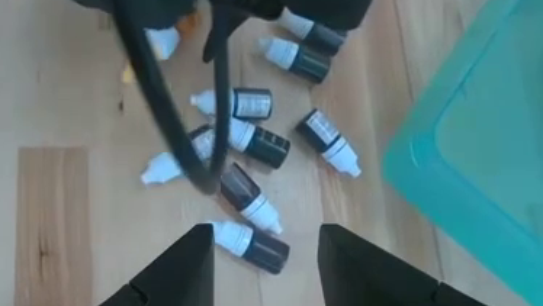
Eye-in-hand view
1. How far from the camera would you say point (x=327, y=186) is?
Estimated at 11.9 inches.
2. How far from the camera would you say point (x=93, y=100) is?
Estimated at 10.5 inches.
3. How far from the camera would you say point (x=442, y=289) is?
Estimated at 3.0 inches.
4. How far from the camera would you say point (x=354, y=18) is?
Estimated at 8.2 inches.
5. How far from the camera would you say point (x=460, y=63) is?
Estimated at 12.2 inches.
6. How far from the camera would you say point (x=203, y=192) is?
Estimated at 9.6 inches.
